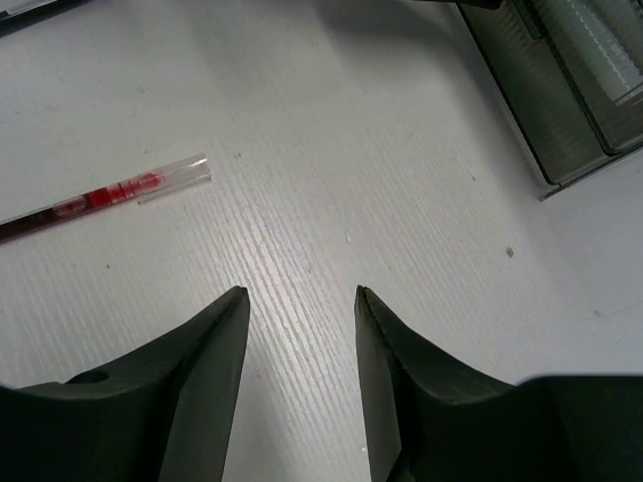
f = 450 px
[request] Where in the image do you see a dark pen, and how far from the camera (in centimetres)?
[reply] (30, 13), 26.4cm
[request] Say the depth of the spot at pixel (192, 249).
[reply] 24.9cm
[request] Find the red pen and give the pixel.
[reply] (80, 206)
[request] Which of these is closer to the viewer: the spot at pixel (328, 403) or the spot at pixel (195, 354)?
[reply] the spot at pixel (195, 354)
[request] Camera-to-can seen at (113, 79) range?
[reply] I can't see the can here.
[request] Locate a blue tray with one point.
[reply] I can't answer that: there isn't a blue tray in the photo.
